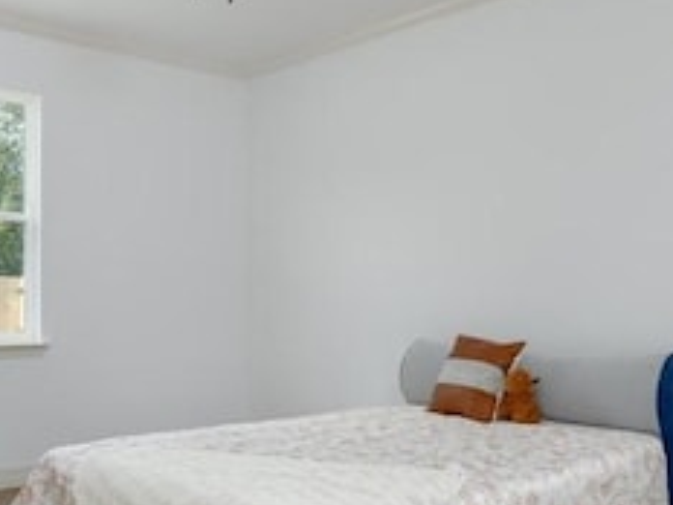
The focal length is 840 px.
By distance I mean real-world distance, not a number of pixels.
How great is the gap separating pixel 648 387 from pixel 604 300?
595 mm

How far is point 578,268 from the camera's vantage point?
4.11 meters

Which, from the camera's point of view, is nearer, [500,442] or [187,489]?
[187,489]

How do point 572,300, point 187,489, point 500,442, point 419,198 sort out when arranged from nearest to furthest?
point 187,489, point 500,442, point 572,300, point 419,198

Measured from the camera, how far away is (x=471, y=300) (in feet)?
15.1

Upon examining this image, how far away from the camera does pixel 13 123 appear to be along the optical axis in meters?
5.17

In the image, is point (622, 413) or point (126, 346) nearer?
point (622, 413)

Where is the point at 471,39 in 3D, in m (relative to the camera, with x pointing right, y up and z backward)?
(0.74, 1.16, -4.65)

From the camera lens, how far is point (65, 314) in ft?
17.1

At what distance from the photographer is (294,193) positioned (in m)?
5.84

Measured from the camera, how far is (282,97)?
596 centimetres

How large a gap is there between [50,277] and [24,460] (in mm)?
1096

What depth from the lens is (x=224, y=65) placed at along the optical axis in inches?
234

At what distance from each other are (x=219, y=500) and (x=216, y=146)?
3.98 meters

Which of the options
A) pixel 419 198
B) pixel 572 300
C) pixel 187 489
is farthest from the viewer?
pixel 419 198

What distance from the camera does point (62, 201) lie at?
5.24 m

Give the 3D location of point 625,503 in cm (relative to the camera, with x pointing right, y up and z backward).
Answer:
(110, -95, -316)

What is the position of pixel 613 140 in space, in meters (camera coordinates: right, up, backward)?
(1.31, 0.52, -4.00)

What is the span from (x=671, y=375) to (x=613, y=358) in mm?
255

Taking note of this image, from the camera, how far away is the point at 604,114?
4036 mm

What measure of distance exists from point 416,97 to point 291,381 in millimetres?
2112

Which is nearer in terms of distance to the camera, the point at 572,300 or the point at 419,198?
the point at 572,300

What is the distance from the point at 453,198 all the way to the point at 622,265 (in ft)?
3.64
